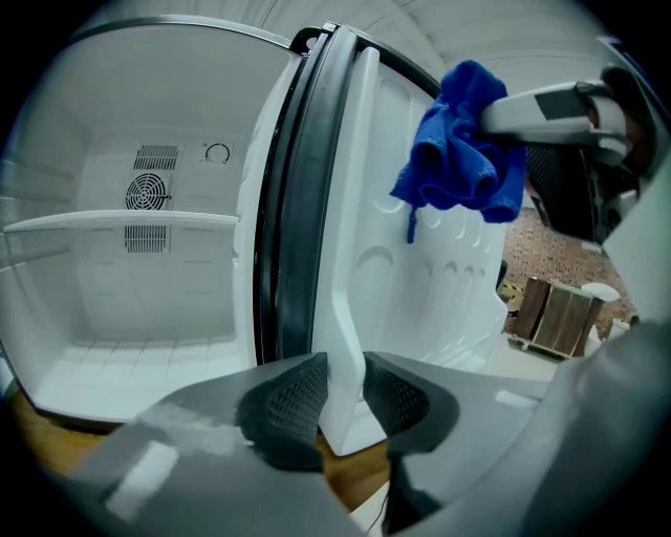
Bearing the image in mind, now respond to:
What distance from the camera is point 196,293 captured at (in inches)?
9.82

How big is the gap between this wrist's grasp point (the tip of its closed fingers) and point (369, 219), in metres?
0.097

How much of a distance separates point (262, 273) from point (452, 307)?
0.248m

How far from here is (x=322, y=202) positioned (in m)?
0.091

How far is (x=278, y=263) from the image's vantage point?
0.089m

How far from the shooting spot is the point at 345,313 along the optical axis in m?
0.095

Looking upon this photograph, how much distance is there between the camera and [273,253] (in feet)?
0.294

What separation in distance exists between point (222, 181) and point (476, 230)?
1.461 ft

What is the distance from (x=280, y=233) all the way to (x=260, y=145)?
9.5cm

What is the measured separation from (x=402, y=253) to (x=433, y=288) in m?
0.073

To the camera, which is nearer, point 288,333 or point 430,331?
point 288,333

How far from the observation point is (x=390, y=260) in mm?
138

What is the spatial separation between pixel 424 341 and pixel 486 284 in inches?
7.96

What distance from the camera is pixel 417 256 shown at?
0.495ft

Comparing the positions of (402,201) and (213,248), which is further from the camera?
(213,248)

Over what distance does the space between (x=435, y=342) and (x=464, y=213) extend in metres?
0.190

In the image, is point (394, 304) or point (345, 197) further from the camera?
point (394, 304)

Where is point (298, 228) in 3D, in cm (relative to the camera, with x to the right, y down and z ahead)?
(-2.5, -2.6, 8.8)

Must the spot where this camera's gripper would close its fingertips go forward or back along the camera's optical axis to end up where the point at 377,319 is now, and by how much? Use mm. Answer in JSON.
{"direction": "forward", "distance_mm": 38}

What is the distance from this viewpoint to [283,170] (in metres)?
0.082

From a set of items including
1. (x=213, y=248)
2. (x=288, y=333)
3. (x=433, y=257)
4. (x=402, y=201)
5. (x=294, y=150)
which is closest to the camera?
(x=294, y=150)

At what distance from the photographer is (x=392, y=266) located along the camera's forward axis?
14.0 cm

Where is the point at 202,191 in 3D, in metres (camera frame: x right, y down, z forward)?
(-0.255, -0.150, 0.217)

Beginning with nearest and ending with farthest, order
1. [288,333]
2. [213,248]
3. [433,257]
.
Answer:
[288,333]
[433,257]
[213,248]

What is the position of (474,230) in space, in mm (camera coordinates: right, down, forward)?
(198, -64, 193)

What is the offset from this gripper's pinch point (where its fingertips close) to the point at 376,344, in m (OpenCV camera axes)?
(0.029, 0.022, 0.047)

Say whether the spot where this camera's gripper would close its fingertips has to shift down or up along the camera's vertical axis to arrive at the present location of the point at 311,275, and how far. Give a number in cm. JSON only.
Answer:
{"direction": "up", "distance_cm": 5.2}
